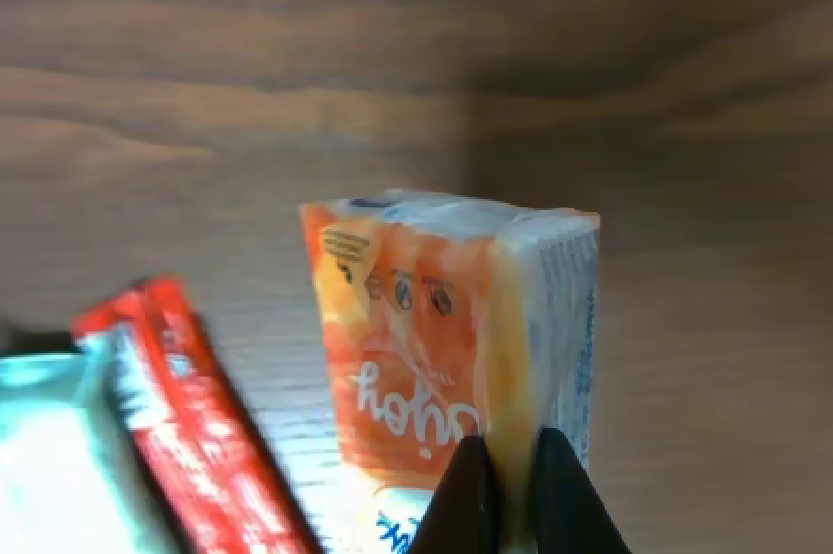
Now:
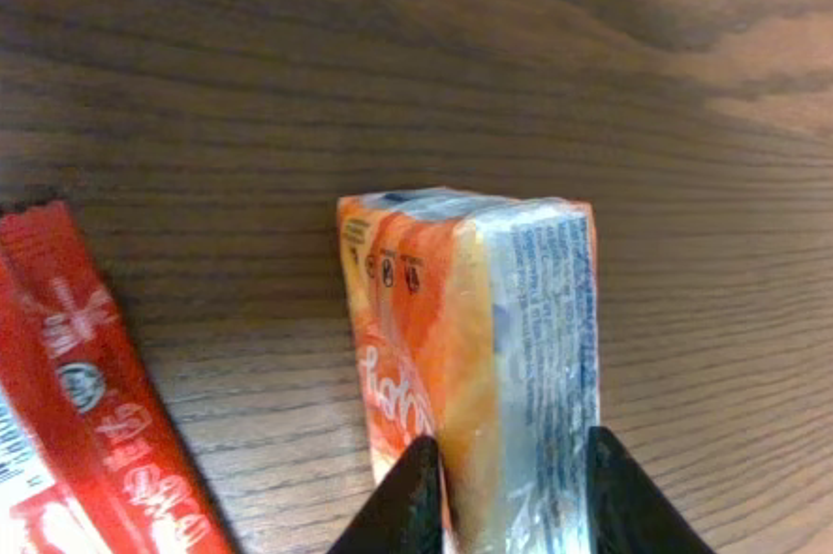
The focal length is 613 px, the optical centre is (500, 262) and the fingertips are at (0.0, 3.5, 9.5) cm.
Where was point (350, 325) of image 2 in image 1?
[324, 341]
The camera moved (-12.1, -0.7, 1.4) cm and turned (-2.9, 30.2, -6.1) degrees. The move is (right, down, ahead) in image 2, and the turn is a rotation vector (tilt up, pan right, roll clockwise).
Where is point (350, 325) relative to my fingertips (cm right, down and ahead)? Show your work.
In image 1: (324, 341)
Lens distortion: small
Corrected for the turn = (324, 341) rotated by (2.9, -30.2, 6.1) degrees = (-147, 285)
Parallax in x = -147 − 350 = -497 px
Pixels from centre = -147 − 500 = -647 px
Depth = (focal length × move right − pixels from centre × move ahead) ÷ parallax = (613 × (-12.1) − (-647) × 1.4) ÷ (-497) = (-7417.3 − (-905.8)) ÷ (-497) = -6511.5 ÷ (-497) = 13.1 cm
Right of the camera = (x − centre x) × depth ÷ focal length = (350 − 500) × 13.1 ÷ 613 = -3.2 cm
Down from the camera = (y − centre y) × depth ÷ focal length = (325 − 262) × 13.1 ÷ 613 = 1.3 cm
Offset = (right, down, depth) − fingertips = (-3.2, 1.3, 13.1) − (0.0, 3.5, 9.5) = (-3.2, -2.2, 3.6) cm
Between the fingers? no
